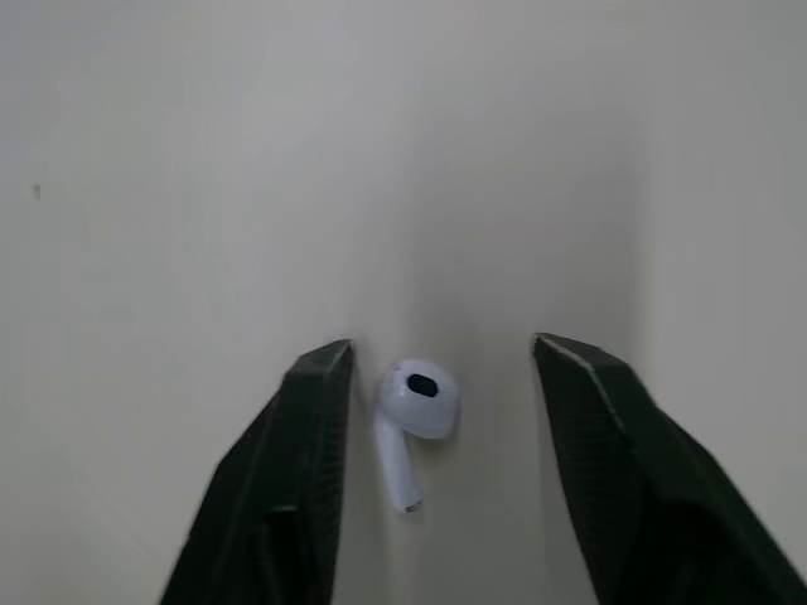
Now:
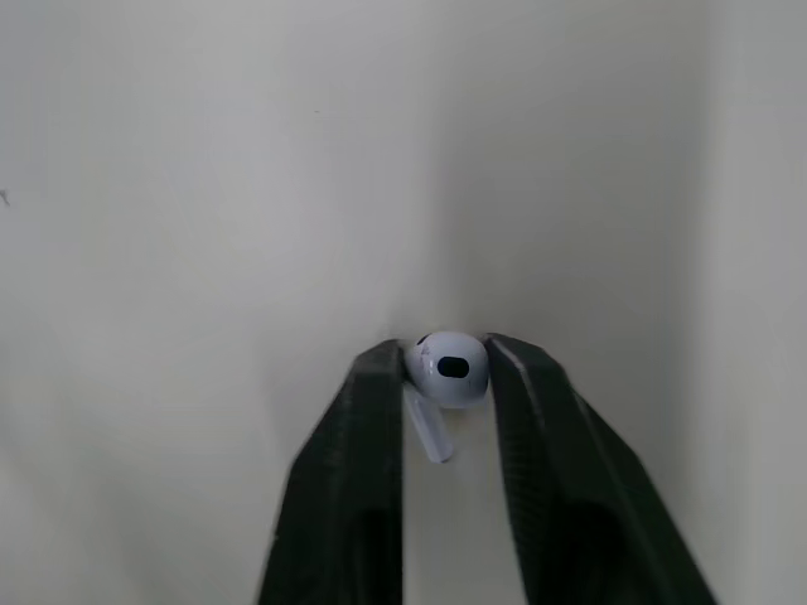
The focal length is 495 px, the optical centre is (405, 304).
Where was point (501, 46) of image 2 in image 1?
[526, 124]
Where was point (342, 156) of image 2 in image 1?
[372, 199]
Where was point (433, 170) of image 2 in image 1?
[454, 223]
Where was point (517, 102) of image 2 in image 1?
[536, 174]
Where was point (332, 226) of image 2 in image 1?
[352, 262]
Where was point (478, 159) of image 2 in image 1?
[497, 218]
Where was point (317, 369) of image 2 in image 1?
hidden
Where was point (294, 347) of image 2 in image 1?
hidden
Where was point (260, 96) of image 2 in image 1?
[307, 136]
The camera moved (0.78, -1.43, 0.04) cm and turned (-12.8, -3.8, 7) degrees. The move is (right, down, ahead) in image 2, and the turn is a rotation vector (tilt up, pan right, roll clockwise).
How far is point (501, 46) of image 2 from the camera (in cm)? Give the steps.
Same point in image 1: (526, 124)
Lens distortion: small
Corrected for the turn = (526, 124) rotated by (12.8, 3.8, -7) degrees = (545, -38)
Shift in y = -38 - 46 = -84 px
Pixels from centre = -38 - 304 = -342 px
Depth = (focal length * move down - pixels from centre * move ahead) / shift = (495 * (-1.43) - (-342) * 0.04) / (-84) = (-707.85 - (-13.68)) / (-84) = -694.17 / (-84) = 8.3 cm
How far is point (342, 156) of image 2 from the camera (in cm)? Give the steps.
Same point in image 1: (372, 199)
Lens distortion: small
Corrected for the turn = (372, 199) rotated by (12.8, 3.8, -7) degrees = (383, 80)
Shift in y = 80 - 156 = -76 px
Pixels from centre = 80 - 304 = -224 px
Depth = (focal length * move down - pixels from centre * move ahead) / shift = (495 * (-1.43) - (-224) * 0.04) / (-76) = (-707.85 - (-8.96)) / (-76) = -698.89 / (-76) = 9.2 cm
